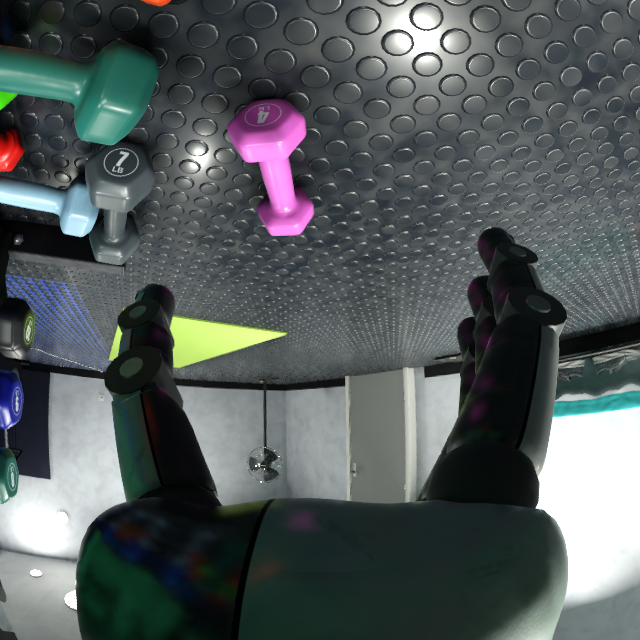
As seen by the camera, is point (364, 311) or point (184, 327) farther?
point (184, 327)

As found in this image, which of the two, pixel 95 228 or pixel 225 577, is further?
pixel 95 228

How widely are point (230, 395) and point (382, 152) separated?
174.98 inches

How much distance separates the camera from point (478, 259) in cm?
59.4

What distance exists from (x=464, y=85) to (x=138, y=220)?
47.3 cm

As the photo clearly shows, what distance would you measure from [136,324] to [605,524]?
2408 mm

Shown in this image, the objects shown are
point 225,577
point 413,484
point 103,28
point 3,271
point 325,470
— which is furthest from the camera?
point 325,470

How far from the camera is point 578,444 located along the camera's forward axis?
56.42 inches

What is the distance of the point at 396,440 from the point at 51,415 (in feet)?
13.45

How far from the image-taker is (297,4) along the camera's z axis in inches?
6.08

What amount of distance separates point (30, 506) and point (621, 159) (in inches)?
210.61

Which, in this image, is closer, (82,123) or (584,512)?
(82,123)

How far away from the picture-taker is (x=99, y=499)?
3011mm

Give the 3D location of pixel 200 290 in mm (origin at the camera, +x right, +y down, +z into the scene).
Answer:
(-296, -73, 755)

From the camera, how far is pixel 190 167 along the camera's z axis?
33.3 centimetres

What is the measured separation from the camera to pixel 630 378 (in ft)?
4.00

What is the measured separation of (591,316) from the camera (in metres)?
1.07

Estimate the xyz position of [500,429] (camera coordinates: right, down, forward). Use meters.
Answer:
(0.028, 0.017, 0.043)

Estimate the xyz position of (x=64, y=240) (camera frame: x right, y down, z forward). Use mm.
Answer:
(-425, -132, 405)

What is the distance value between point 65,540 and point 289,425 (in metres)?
3.79

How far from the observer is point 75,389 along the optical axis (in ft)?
10.55

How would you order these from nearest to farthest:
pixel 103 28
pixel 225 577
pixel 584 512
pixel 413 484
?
1. pixel 225 577
2. pixel 103 28
3. pixel 584 512
4. pixel 413 484

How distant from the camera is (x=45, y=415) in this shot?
287.4cm
